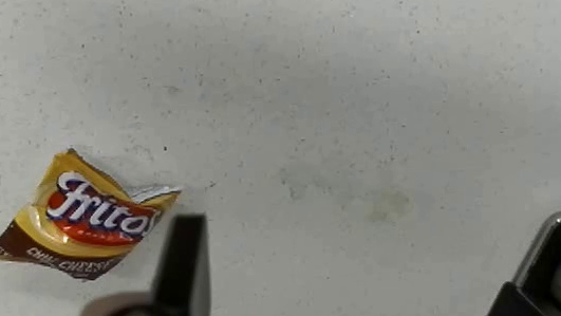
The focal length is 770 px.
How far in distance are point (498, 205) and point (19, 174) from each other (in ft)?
1.45

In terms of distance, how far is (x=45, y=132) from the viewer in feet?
2.06

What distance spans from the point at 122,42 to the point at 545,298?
1.591ft

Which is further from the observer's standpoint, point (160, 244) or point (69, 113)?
point (160, 244)

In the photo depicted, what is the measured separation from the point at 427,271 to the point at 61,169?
1.214ft

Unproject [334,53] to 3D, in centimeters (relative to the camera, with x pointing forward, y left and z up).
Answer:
(64.6, -4.5, 8.7)

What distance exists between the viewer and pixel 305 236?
0.72m

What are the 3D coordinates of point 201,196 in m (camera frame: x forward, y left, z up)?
(0.682, 0.070, -0.034)

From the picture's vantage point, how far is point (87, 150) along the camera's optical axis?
2.107 ft

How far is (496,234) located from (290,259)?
207 millimetres

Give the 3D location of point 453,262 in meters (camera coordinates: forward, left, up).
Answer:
(0.771, -0.171, -0.104)

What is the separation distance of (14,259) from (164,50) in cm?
22.1

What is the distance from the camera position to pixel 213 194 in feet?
2.24

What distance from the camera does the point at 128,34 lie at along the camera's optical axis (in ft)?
1.98

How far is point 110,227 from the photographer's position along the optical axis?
0.64 metres

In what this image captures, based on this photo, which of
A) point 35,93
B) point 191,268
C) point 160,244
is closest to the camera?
point 191,268

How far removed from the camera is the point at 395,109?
2.233 feet

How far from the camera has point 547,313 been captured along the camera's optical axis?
2.461 ft

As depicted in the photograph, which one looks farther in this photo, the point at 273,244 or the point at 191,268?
the point at 273,244

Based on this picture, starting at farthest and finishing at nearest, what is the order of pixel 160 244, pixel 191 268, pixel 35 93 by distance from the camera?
pixel 160 244, pixel 35 93, pixel 191 268

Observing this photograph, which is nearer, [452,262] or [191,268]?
[191,268]

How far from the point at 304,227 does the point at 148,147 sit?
167mm

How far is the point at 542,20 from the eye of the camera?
66.9cm
